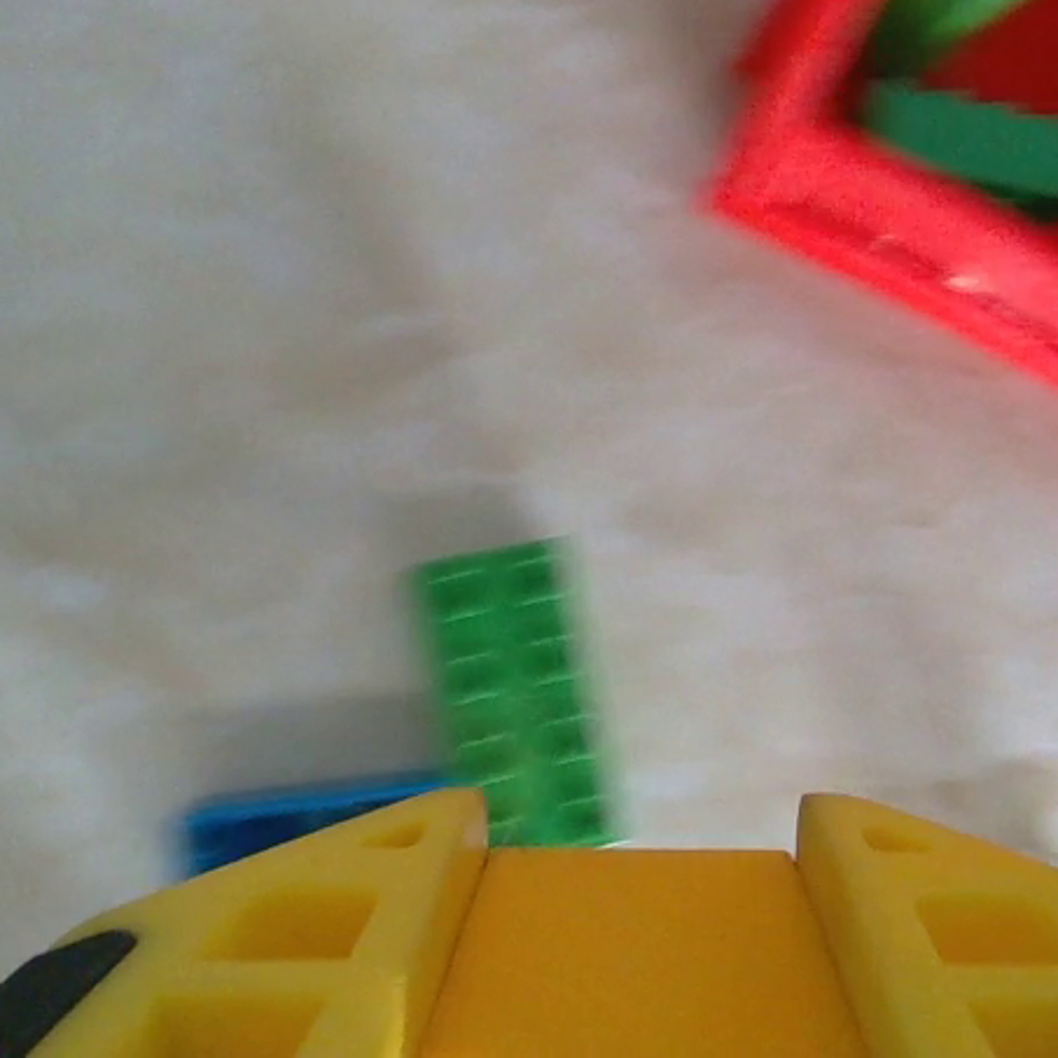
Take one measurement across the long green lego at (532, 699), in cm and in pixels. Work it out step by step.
Real size ≈ 2.7 cm
Opposite edges: (443, 716), (581, 690)
Size in the image = √((581 − 443)² + (716 − 690)²) = 140 px
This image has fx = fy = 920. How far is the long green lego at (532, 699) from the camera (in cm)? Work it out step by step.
Depth = focal length × real size / size in the image = 920 × 2.7 / 140 = 17.7 cm
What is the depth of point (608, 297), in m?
0.222
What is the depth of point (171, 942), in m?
0.063
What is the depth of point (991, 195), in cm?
22.4
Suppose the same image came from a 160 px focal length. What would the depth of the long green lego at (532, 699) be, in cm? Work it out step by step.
Depth = focal length × real size / size in the image = 160 × 2.7 / 140 = 3.1 cm
